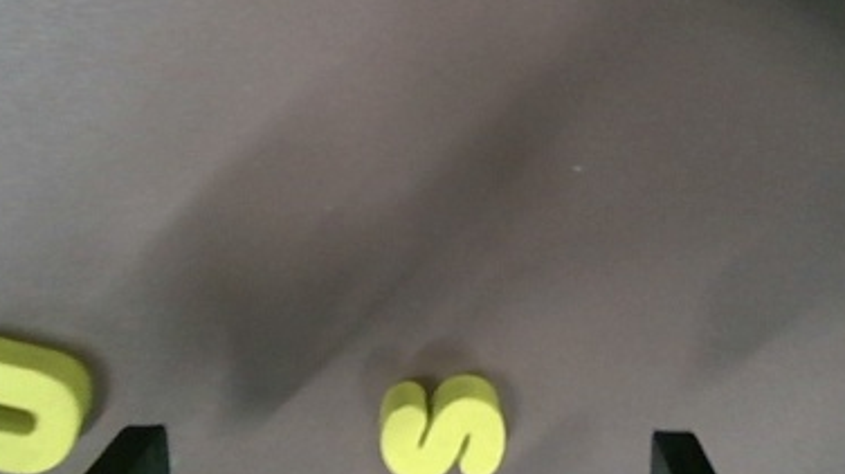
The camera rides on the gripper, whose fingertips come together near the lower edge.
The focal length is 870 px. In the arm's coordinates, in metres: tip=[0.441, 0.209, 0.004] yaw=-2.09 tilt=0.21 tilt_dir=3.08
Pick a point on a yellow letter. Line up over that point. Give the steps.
Yellow letter: pixel (421, 443)
Going straight down, the gripper lands at: (416, 435)
Gap right in the picture ≈ 0.001 m
Gap up in the picture ≈ -0.002 m
Picture right, in the arm's axes = (cos(yaw), sin(yaw)) = (cos(-2.09), sin(-2.09)) = (-0.496, -0.868)
Picture up, in the arm's axes = (-sin(yaw), cos(yaw)) = (0.868, -0.496)
Move = gap right · picture right + gap up · picture up = 0.001 · (-0.496, -0.868) + (-0.002) · (0.868, -0.496) = (-0.002, 0.000) m
Goal = tip + move = (0.441, 0.209) + (-0.002, 0.000) = (0.439, 0.209) m
Distance to move = √((-0.002)² + 0.000²) = 0.002 m
Already lined up (within 0.02 m)? 0.002 < 0.02, so yes
